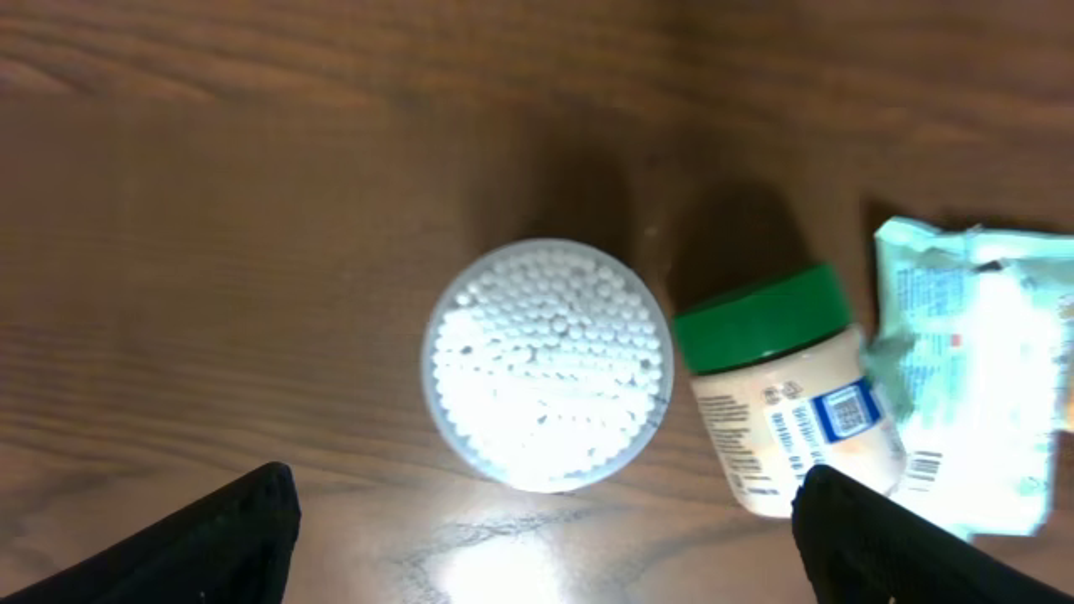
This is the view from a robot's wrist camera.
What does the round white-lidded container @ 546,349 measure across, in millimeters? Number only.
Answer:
81
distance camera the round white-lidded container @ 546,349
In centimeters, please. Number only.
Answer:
17.6
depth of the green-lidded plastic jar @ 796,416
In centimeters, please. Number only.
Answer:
18.5
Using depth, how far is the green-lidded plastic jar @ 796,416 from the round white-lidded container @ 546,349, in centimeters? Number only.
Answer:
8.9
